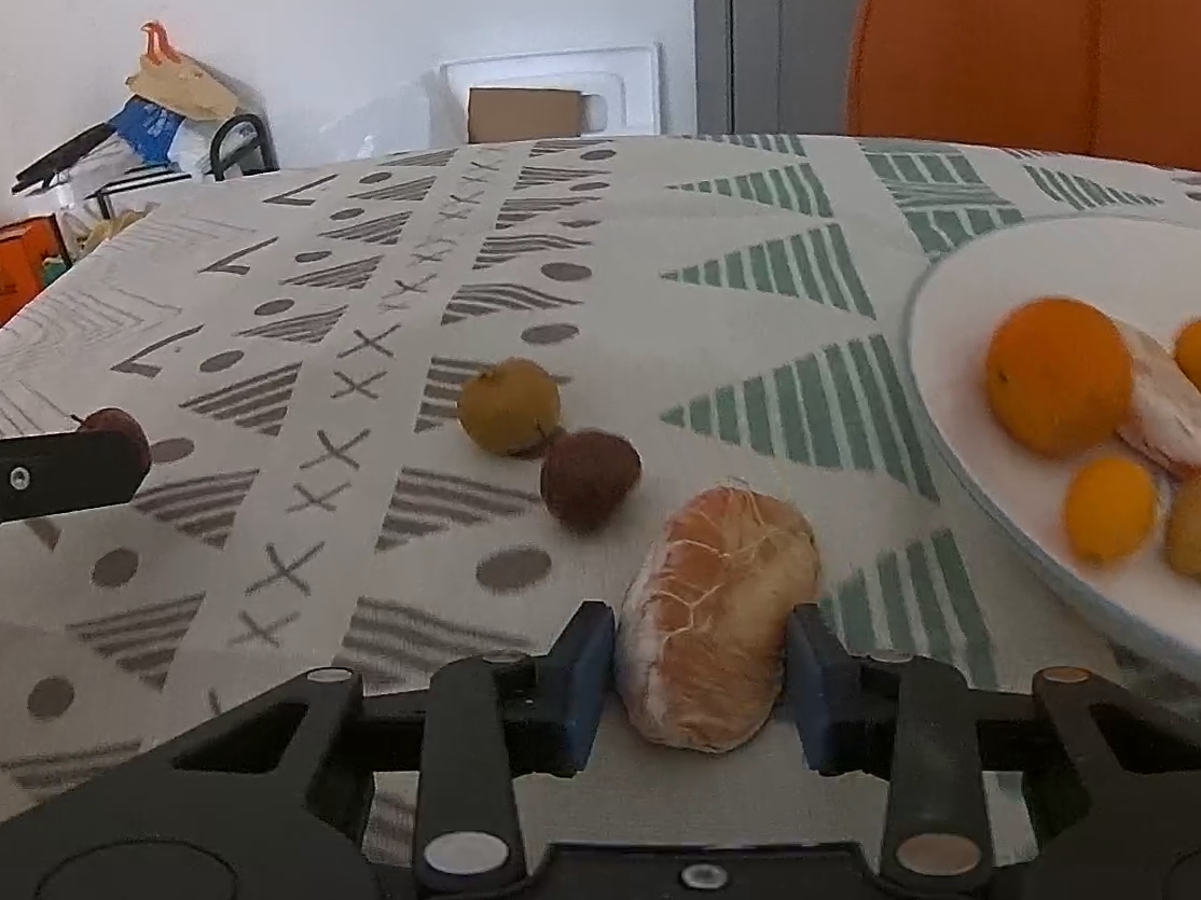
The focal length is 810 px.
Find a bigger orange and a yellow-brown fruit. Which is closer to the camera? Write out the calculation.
Bigger orange: pixel (1055, 357), depth ≈ 18.9 cm
Yellow-brown fruit: pixel (510, 405), depth ≈ 21.2 cm
Comparison: 18.9 < 21.2
Answer: bigger orange
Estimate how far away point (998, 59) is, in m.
0.58
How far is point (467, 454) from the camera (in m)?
0.22
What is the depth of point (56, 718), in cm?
14.6
